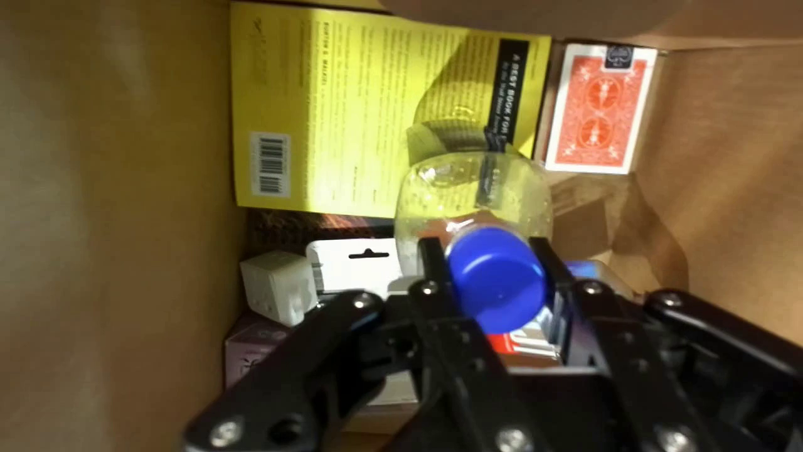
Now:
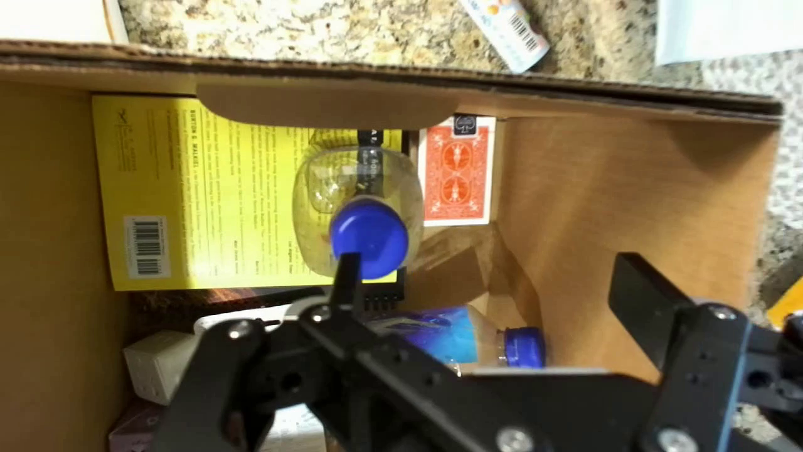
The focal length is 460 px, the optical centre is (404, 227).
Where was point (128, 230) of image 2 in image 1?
[254, 146]
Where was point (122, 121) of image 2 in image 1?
[257, 31]
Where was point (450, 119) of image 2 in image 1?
[602, 49]
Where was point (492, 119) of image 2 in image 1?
[652, 52]
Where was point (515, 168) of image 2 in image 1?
[673, 111]
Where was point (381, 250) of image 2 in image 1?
moved
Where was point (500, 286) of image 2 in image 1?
[630, 245]
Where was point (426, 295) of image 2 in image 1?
hidden
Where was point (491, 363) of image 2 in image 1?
hidden
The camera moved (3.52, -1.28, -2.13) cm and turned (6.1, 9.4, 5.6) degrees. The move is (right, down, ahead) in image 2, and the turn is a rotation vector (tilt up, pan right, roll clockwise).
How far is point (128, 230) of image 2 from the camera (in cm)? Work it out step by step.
Same point in image 1: (254, 146)
Lens distortion: small
With the camera's turn undone = (254, 146) rotated by (-6.1, -9.4, -5.6) degrees = (162, 211)
Disparity in x = 162 − 128 = 34 px
Pixels from centre = 162 − 404 = -242 px
Depth = (focal length × move right − pixels from centre × move ahead) ÷ disparity = (460 × 3.52 − (-242) × (-2.13)) ÷ 34 = (1619.2 − 515.46) ÷ 34 = 1103.74 ÷ 34 = 32.5 cm
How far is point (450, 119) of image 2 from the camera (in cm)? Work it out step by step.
Same point in image 1: (602, 49)
Lens distortion: small
With the camera's turn undone = (602, 49) rotated by (-6.1, -9.4, -5.6) degrees = (499, 97)
Disparity in x = 499 − 450 = 49 px
Pixels from centre = 499 − 404 = 95 px
Depth = (focal length × move right − pixels from centre × move ahead) ÷ disparity = (460 × 3.52 − 95 × (-2.13)) ÷ 49 = (1619.2 − (-202.35)) ÷ 49 = 1821.55 ÷ 49 = 37.2 cm
